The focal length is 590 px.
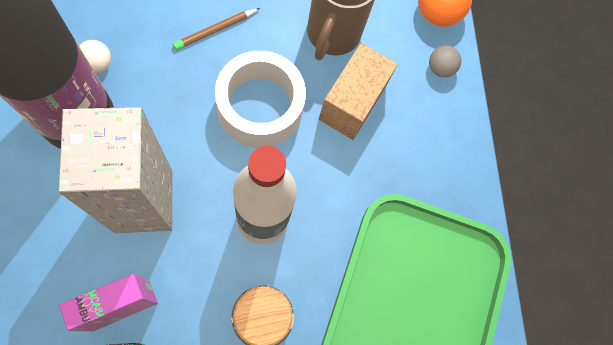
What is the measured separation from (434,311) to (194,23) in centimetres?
45.7

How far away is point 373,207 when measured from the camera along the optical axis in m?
0.688

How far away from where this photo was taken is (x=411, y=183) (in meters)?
0.717

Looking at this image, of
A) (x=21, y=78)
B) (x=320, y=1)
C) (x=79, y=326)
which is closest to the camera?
(x=21, y=78)

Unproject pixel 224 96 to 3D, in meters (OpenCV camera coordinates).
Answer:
(-0.094, -0.087, 0.675)

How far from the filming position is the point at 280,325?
1.861 feet

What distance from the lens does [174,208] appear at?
68.4 cm

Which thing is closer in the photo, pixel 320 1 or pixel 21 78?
pixel 21 78

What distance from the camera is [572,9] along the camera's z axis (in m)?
1.615

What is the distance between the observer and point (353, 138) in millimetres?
720

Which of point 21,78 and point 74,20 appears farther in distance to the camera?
point 74,20

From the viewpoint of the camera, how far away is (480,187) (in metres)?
0.724

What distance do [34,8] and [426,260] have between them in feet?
1.574

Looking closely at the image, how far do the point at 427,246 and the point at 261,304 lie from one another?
0.228 meters

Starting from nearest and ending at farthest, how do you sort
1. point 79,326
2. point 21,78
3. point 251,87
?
point 21,78 → point 79,326 → point 251,87

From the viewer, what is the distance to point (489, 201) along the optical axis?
72.0 centimetres

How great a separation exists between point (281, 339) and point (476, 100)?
15.59 inches

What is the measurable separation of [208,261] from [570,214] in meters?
1.095

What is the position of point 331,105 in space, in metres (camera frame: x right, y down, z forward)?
(0.028, -0.076, 0.670)

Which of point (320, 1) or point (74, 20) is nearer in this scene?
point (320, 1)

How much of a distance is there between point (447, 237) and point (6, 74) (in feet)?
1.615

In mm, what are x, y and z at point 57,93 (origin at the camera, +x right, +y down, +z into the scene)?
(-232, -74, 551)

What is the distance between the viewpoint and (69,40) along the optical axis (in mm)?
533
